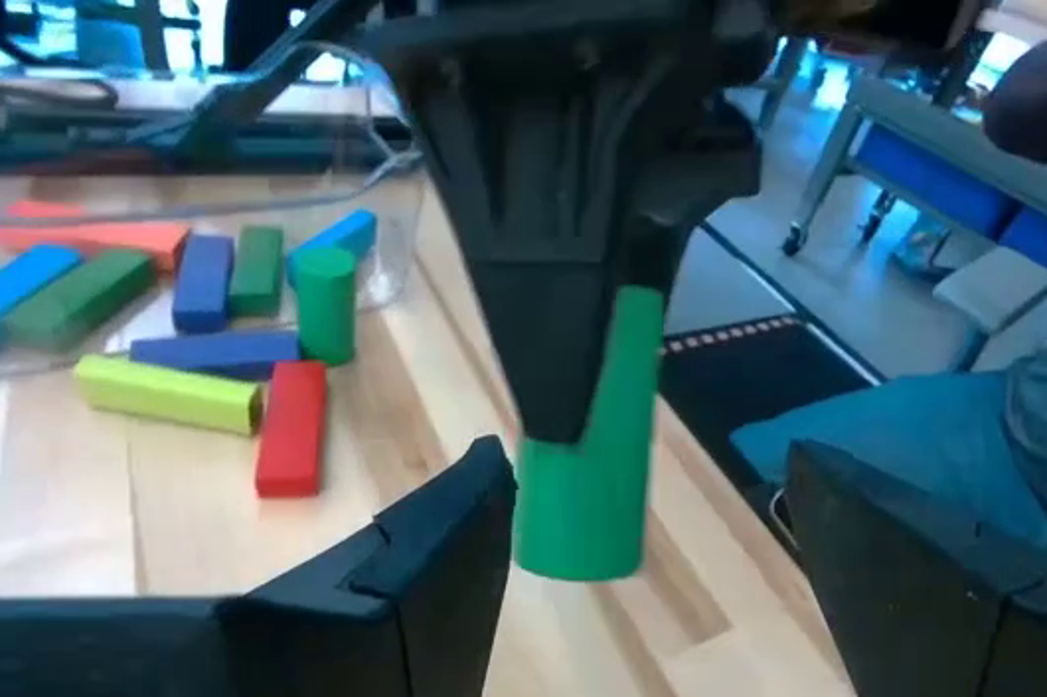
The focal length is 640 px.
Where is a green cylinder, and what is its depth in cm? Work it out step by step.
Location: (322, 263)
Edge pixels: (324, 247), (324, 362)
Size in the image = 362 - 247 = 115 px
True size: about 6.1 cm
Distance = focal length * true size / size in the image = 640 * 6.1 / 115 = 33.9 cm
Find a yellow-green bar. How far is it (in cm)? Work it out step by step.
Location: (135, 387)
Edge pixels: (163, 418), (172, 369)
Size in the image = sqrt((172 - 163)^2 + (418 - 369)^2) = 50 px
True size: about 2.3 cm
Distance = focal length * true size / size in the image = 640 * 2.3 / 50 = 29.4 cm
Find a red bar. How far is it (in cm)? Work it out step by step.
Location: (293, 433)
Edge pixels: (263, 427), (322, 432)
Size in the image = sqrt((322 - 263)^2 + (432 - 427)^2) = 59 px
True size: about 2.6 cm
Distance = focal length * true size / size in the image = 640 * 2.6 / 59 = 28.2 cm
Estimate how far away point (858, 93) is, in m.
2.060
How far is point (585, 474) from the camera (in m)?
0.126
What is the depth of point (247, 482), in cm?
28.4
